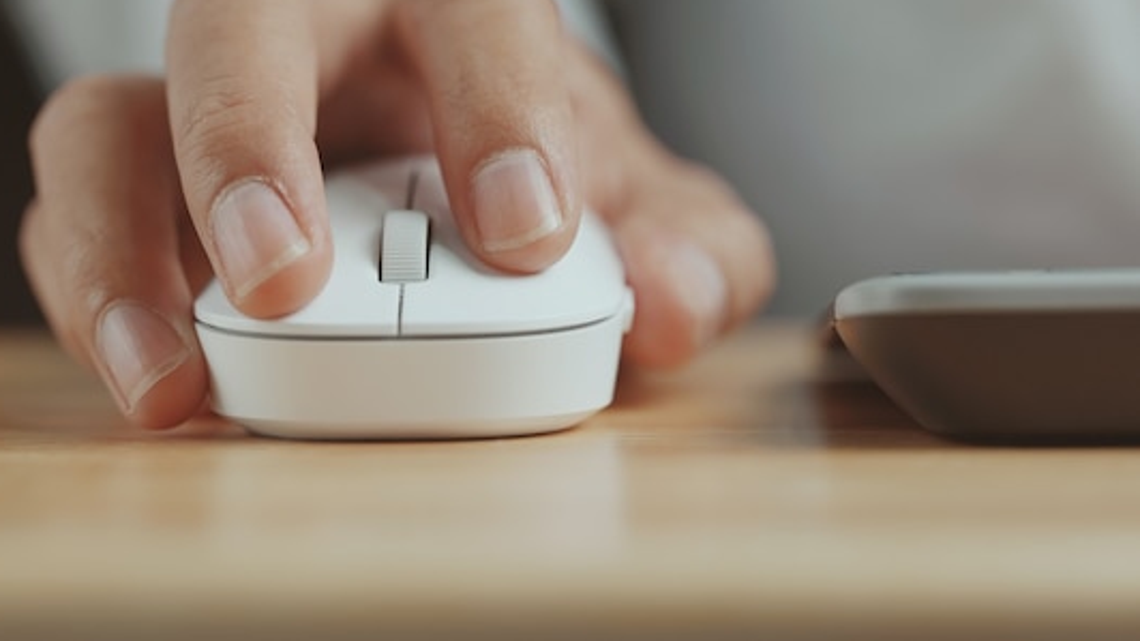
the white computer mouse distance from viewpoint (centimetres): 33.7
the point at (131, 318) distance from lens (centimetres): 36.2
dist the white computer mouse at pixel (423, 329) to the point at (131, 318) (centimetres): 5.1
